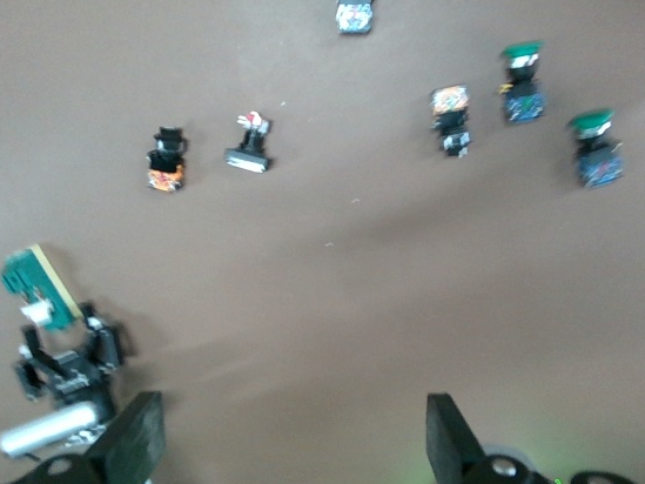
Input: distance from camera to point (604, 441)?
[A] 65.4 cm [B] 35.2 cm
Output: A
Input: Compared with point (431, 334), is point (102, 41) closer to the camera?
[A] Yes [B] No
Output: A
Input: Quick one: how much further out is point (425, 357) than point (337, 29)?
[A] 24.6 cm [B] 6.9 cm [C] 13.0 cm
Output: C
